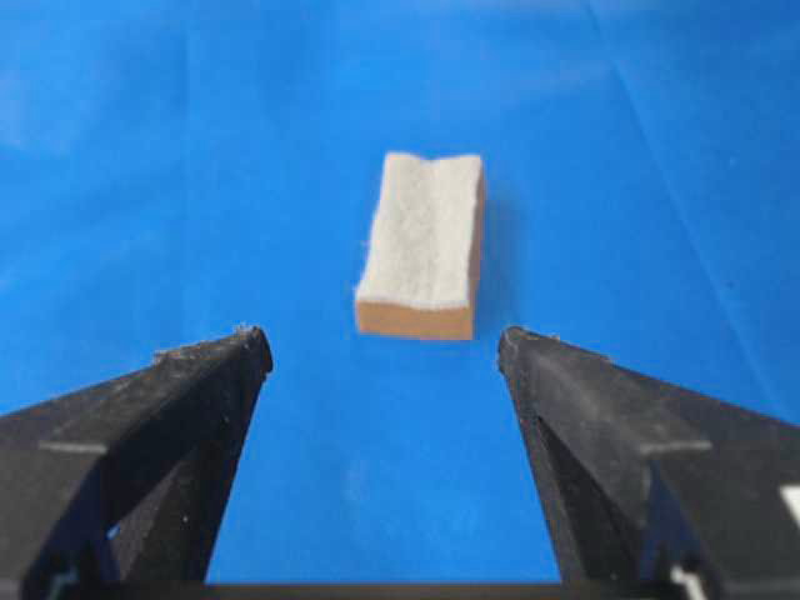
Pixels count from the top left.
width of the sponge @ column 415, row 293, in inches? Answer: 2.2 in
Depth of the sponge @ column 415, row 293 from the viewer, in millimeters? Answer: 389 mm
